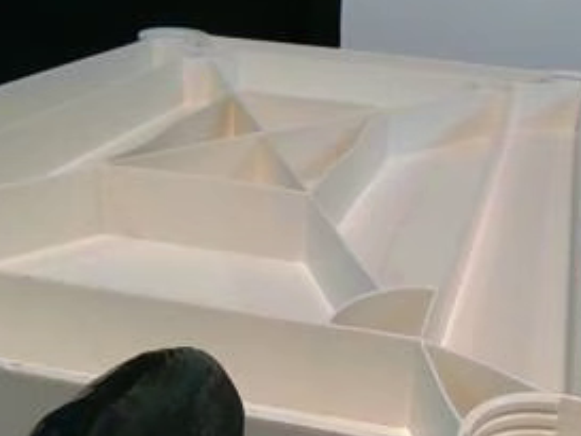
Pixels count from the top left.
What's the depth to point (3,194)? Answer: 14.3 inches
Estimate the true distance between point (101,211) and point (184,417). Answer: 12.0 inches
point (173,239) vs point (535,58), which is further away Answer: Point (535,58)
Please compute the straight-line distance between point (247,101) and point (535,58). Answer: 13.2 inches
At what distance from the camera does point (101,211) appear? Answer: 15.1 inches
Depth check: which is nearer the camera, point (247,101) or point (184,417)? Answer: Point (184,417)
